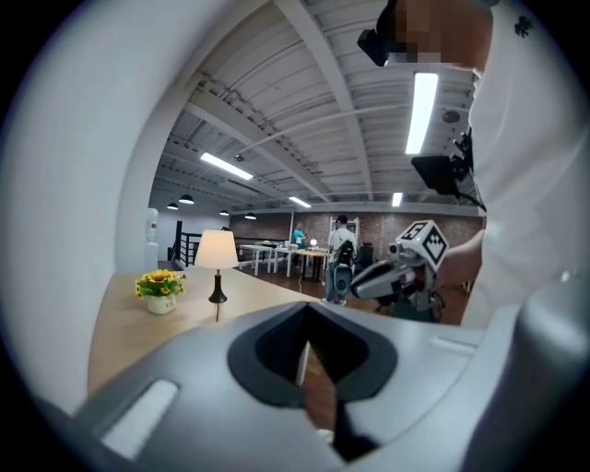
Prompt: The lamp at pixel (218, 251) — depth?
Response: approx. 0.583 m

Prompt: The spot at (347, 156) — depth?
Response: approx. 2.653 m

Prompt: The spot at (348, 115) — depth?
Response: approx. 1.349 m

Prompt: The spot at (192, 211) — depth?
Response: approx. 4.560 m

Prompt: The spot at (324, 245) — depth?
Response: approx. 4.971 m

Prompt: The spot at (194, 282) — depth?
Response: approx. 0.782 m

